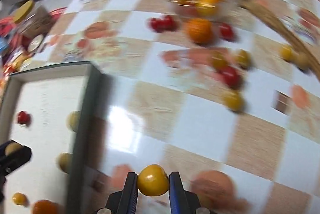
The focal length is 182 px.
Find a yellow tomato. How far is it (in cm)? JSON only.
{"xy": [153, 180], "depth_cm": 11.2}
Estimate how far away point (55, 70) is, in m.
0.24
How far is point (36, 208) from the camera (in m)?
0.19
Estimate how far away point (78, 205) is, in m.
0.21
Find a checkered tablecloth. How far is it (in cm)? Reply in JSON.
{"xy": [186, 122], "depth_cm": 20.5}
